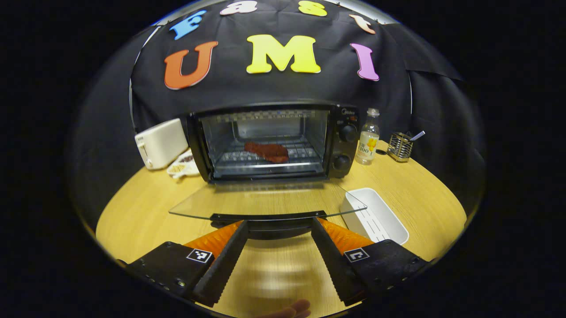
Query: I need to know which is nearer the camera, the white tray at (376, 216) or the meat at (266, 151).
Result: The white tray, it seems.
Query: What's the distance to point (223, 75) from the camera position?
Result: I'd say 449 mm.
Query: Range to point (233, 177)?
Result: I'd estimate 288 mm.
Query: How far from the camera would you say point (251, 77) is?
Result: I'd estimate 474 mm.
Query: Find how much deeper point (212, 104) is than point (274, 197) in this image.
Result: 217 mm more distance.
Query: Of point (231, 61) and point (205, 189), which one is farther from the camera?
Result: That's point (231, 61).
